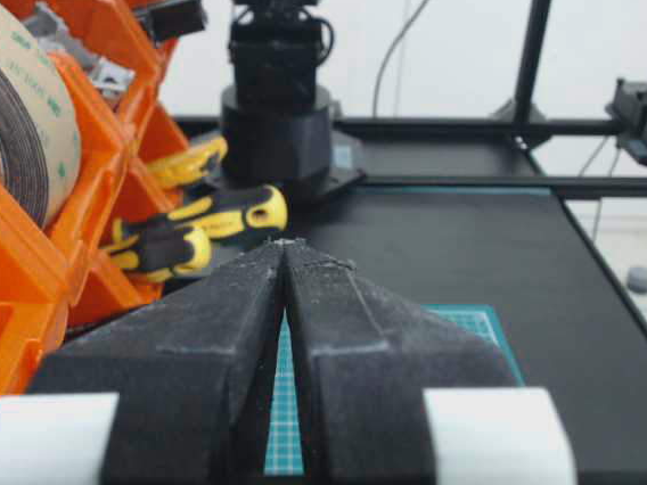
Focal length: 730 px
Prompt: How far off is pixel (x=314, y=279) from whoever took this picture?
Response: 9.6 cm.

Prompt: how far between pixel (x=448, y=159) and pixel (x=419, y=224)
Response: 17.9 cm.

Prompt: Estimate the distance from the camera to pixel (x=448, y=159).
Response: 88.8 cm.

Prompt: Compute the depth of pixel (x=194, y=371) in camera coordinates.
Response: 5.9 cm.

Prompt: Find the depth of pixel (x=419, y=224).
Response: 74.0 cm.

Prompt: Estimate the distance that separates pixel (x=314, y=279) and pixel (x=194, y=371).
Response: 3.8 cm.

Prompt: So which is further, pixel (x=467, y=219) or pixel (x=234, y=393)?
Response: Pixel (x=467, y=219).

Prompt: how far away is pixel (x=279, y=79) from the camera in this shot
Response: 69.3 cm.

